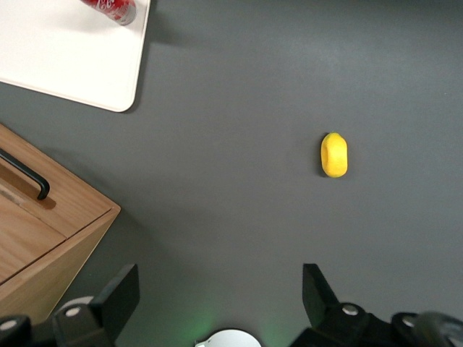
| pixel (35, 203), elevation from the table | 14.1cm |
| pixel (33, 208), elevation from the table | 15.2cm |
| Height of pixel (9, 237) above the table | 22.1cm |
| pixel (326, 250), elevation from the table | 0.0cm |
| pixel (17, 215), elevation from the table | 18.3cm |
